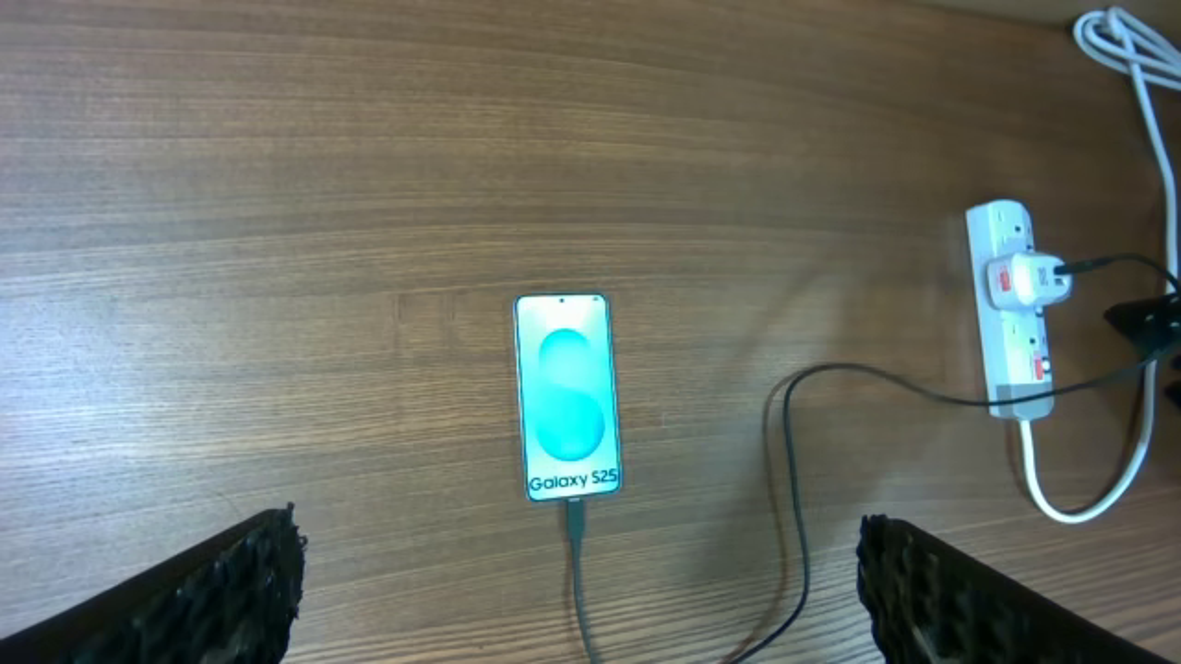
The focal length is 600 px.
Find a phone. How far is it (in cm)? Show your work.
Pixel: (563, 321)
Edge pixels: (559, 293), (574, 495)
Size in pixels = sqrt((574 - 559)^2 + (495 - 293)^2) = 203 px
Real size: about 14.5 cm
Distance = focal length * real size / size in pixels = 600 * 14.5 / 203 = 42.9 cm
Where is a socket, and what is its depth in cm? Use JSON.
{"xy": [1015, 343], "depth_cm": 54.7}
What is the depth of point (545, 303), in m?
0.43
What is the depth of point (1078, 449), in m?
0.59
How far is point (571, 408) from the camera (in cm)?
43.1
